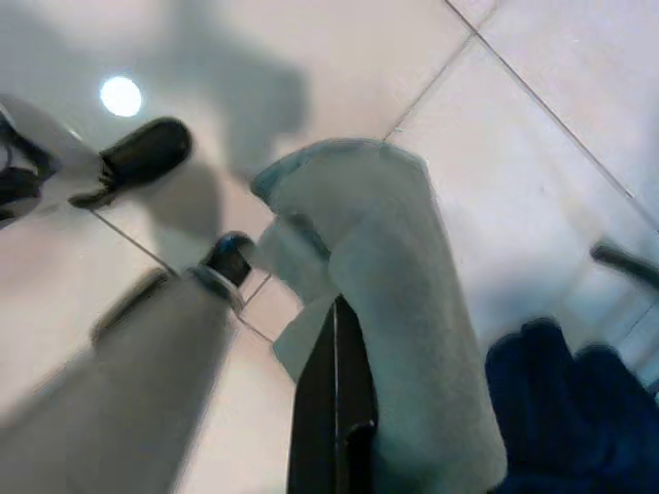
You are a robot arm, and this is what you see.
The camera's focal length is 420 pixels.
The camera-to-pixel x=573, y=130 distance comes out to 69.9 cm.
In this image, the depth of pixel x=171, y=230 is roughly 61.1 cm.
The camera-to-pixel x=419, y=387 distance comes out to 7.9 cm.
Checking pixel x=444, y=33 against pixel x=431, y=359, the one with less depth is pixel x=431, y=359.
